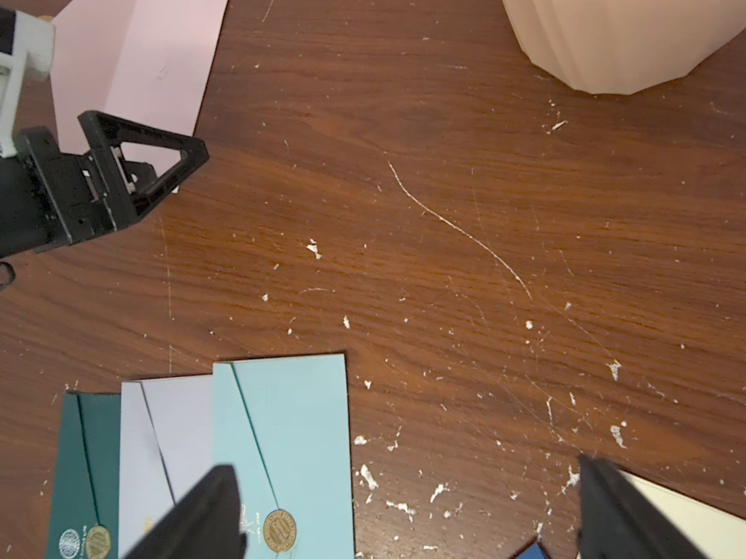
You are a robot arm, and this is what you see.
Query: If a vertical line through the gripper splits the frame and I delete the piece holding the gold seal seen at x=279, y=525, is it the right or left piece that gets deleted?
Result: left
Query: If the light teal envelope seen at x=279, y=401 slid straight away from the gripper, which way would it move across this image, right or left?
Result: left
